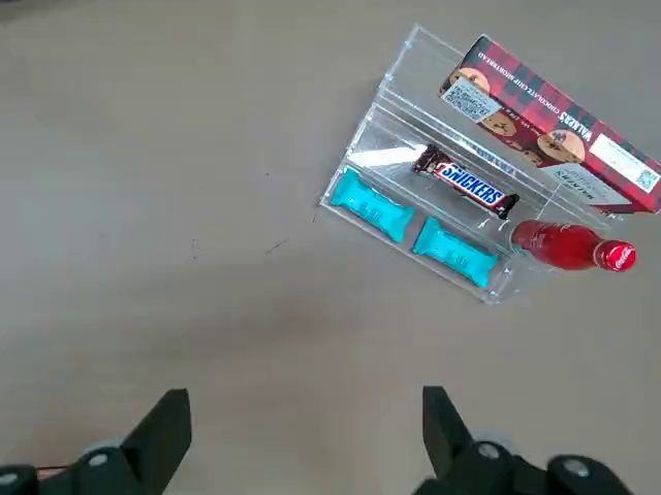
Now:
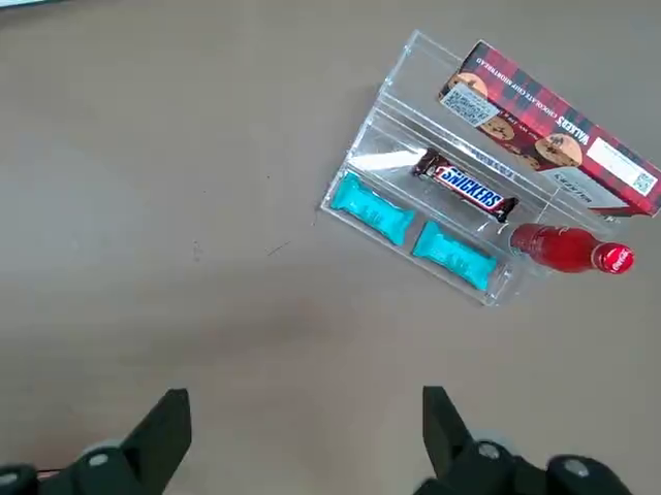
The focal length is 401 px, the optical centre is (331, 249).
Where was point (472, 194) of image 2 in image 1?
[473, 191]
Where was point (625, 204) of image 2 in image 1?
[628, 201]
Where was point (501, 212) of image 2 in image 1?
[502, 209]
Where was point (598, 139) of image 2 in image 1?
[601, 135]
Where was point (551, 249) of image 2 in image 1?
[552, 246]
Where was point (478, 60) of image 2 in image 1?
[480, 55]
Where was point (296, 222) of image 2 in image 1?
[296, 219]
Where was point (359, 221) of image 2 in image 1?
[359, 218]
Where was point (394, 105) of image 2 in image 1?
[394, 101]
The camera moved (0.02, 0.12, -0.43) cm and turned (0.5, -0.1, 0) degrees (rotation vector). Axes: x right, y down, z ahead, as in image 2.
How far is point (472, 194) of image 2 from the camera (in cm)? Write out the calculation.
In image 1: (473, 191)
Lens distortion: small
With the camera's turn undone = (473, 191) rotated by (-0.5, 0.1, 0) degrees = (474, 195)
Parallax in x = 474 - 472 = 2 px, too small to triangulate
Depth ≈ 52.6 cm
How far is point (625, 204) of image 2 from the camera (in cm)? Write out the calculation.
In image 1: (628, 201)
Lens distortion: small
With the camera's turn undone = (628, 201) rotated by (-0.5, 0.1, 0) degrees = (629, 204)
Parallax in x = 629 - 625 = 4 px, too small to triangulate
Depth ≈ 39.7 cm
